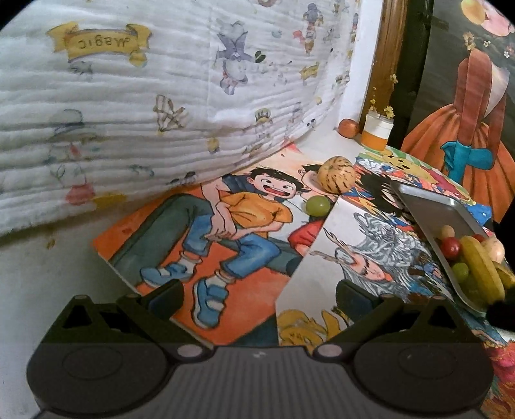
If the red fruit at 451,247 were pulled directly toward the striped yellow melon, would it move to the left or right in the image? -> Left.
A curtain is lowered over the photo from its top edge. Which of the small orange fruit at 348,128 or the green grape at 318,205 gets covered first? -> The small orange fruit.
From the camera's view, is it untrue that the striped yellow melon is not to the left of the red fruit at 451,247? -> Yes.
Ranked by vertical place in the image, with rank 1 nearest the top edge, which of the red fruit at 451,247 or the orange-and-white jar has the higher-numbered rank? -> The red fruit.
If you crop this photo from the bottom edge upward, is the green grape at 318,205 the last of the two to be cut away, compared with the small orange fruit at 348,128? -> No.
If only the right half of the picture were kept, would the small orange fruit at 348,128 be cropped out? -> No.
